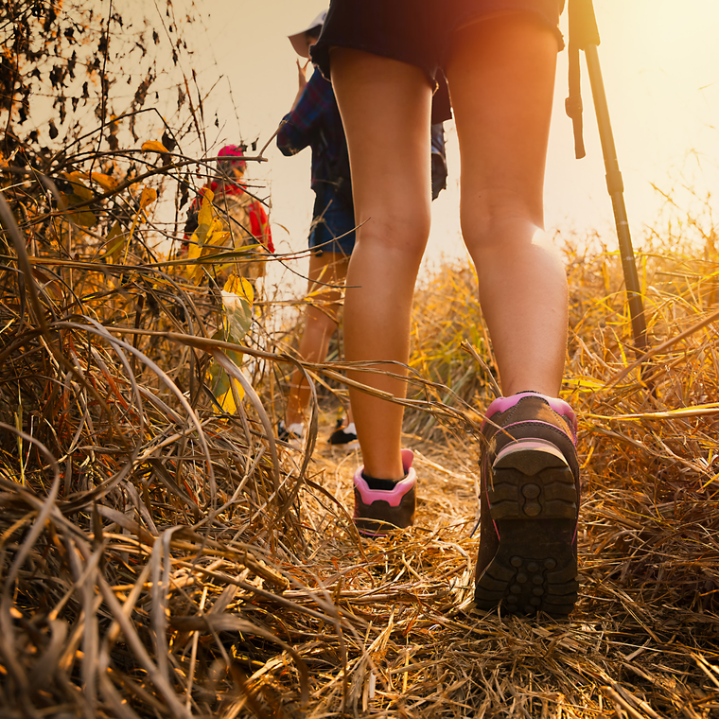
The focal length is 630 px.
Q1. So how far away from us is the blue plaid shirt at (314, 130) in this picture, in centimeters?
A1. 220.8

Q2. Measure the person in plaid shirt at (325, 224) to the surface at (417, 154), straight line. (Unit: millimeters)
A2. 1081

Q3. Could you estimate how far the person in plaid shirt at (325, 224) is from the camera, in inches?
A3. 91.0

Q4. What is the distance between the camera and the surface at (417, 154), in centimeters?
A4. 125.5

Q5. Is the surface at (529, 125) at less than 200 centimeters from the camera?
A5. yep

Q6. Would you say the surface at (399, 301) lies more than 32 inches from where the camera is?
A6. yep

